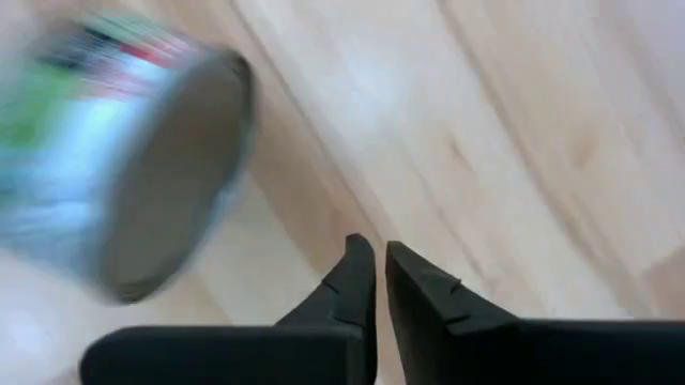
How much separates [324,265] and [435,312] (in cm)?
9.8

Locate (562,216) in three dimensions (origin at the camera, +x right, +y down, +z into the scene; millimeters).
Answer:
(97, 9, 156)

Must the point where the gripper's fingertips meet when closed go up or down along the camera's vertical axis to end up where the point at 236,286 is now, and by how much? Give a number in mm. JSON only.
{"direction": "down", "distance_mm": 21}

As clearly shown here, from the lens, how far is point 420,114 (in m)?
0.15

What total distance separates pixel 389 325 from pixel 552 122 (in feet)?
0.39

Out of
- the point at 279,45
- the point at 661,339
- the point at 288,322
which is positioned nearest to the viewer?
the point at 661,339

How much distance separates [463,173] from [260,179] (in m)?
0.09

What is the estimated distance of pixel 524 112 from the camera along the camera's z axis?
15.4 cm

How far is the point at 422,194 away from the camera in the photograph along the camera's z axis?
155 mm

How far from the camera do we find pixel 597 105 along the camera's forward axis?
154 millimetres

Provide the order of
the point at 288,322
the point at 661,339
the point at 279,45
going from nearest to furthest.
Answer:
the point at 661,339 < the point at 288,322 < the point at 279,45

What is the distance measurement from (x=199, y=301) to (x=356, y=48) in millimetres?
132

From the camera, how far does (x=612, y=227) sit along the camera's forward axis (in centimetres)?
15.6

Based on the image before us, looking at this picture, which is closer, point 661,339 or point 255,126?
point 661,339

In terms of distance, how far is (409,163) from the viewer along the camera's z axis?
0.506 ft

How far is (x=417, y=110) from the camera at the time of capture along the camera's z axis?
153mm

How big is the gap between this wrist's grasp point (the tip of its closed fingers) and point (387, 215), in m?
0.05

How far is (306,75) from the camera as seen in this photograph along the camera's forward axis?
0.500ft

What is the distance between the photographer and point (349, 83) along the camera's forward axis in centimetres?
15.3

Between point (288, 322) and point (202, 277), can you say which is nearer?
point (288, 322)

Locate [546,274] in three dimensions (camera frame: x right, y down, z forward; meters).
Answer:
(0.091, 0.035, 0.157)

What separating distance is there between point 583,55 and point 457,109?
6.2cm

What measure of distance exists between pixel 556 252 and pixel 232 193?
5.83 inches

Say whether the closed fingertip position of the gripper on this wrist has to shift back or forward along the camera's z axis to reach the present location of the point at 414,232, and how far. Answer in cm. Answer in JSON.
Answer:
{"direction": "forward", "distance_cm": 4.6}

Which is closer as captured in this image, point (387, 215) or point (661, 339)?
point (661, 339)

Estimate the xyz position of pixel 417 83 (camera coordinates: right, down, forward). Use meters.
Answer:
(0.031, -0.050, 0.153)

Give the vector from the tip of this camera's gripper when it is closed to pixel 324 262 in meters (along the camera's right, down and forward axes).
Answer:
(-0.021, 0.011, 0.046)
